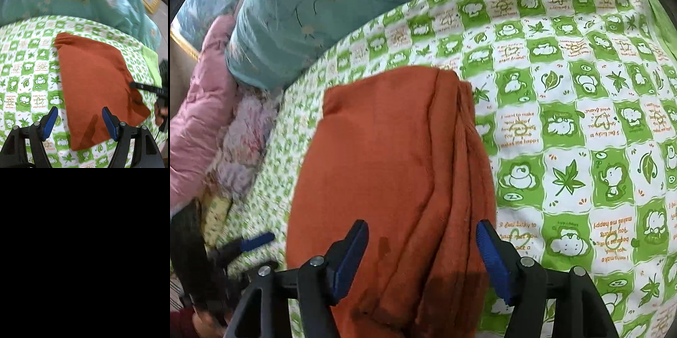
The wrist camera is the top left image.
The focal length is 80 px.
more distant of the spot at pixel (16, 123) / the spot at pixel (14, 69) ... spot at pixel (14, 69)
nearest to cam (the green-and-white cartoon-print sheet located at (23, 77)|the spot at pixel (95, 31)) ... green-and-white cartoon-print sheet located at (23, 77)
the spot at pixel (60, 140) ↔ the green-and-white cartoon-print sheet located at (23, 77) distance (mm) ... 180
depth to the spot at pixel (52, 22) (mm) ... 230
